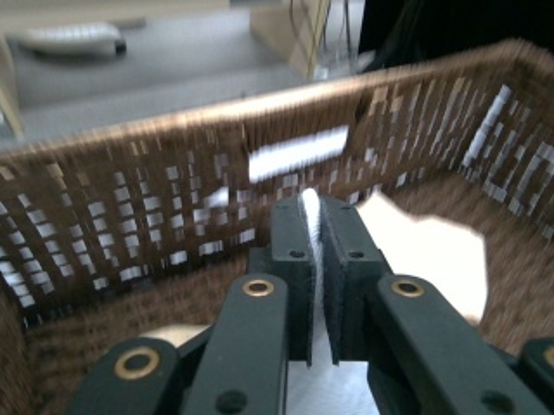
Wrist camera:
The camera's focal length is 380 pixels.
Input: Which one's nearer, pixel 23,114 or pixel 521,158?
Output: Pixel 521,158
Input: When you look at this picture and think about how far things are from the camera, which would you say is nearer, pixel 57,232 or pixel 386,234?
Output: Pixel 57,232
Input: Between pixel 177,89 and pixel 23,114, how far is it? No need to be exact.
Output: 22 inches
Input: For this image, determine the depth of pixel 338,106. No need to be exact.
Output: 9 inches
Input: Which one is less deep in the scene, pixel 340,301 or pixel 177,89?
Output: Pixel 340,301
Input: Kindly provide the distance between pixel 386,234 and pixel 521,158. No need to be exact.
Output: 5 inches
